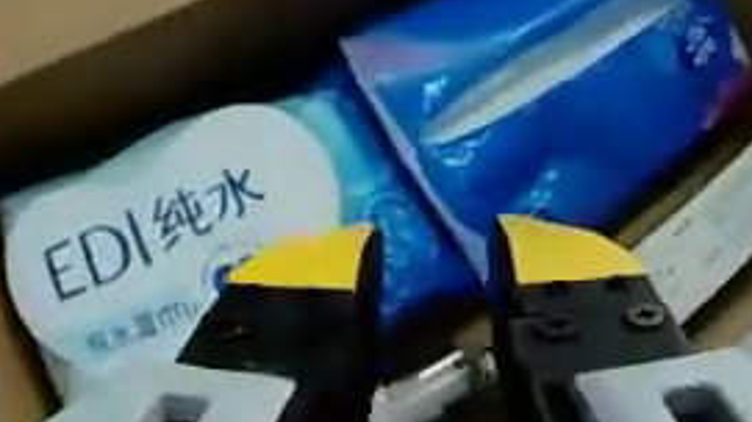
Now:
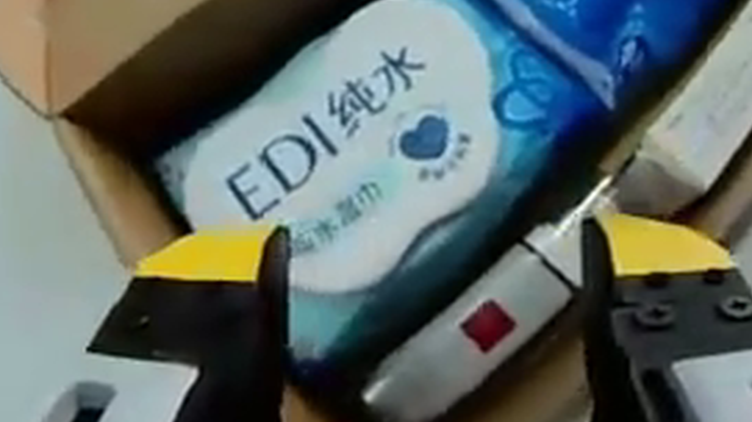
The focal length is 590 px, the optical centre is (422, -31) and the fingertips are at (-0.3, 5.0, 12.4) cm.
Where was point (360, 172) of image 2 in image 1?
[166, 291]
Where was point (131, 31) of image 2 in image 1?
out of view
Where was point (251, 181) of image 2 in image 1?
[65, 260]
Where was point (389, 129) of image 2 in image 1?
[207, 255]
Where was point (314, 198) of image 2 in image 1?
[118, 301]
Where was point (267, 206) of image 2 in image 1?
[73, 291]
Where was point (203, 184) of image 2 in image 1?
[25, 246]
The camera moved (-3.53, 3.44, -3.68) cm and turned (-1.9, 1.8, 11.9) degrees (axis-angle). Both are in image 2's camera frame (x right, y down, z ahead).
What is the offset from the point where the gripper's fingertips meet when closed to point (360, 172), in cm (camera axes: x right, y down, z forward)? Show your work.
Same point in image 1: (166, 291)
Lens distortion: too large to triangulate
Estimated depth ≈ 16.9 cm
Right of the camera ≈ -1.9 cm
Down from the camera ≈ 6.1 cm
Offset = (right, down, depth) - fingertips = (-1.9, 6.1, 16.9) - (-0.3, 5.0, 12.4) = (-1.6, 1.1, 4.5) cm
Would the fingertips close on that exact spot? no
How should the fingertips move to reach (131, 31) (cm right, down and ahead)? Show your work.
Same point in image 1: out of view, so can't triangulate
Estimated depth ≈ 17.6 cm
Right of the camera ≈ -9.5 cm
Down from the camera ≈ 2.1 cm
Offset = (right, down, depth) - fingertips = (-9.5, 2.1, 17.6) - (-0.3, 5.0, 12.4) = (-9.2, -2.9, 5.2) cm
Would the fingertips close on that exact spot? no
